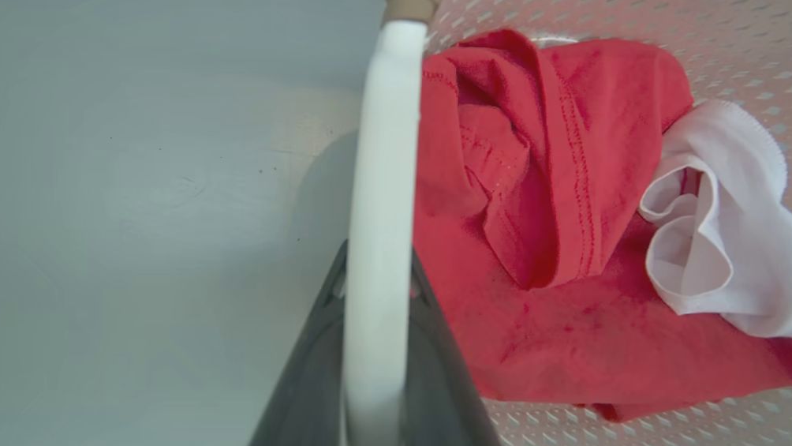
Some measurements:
Tell me how long the white cloth at [742, 267] is, end to end. 0.107m
Distance of the red cloth at [577, 313] from the lens? 0.185m
Give me the range from the camera to the white cloth at [742, 267]. 0.169m
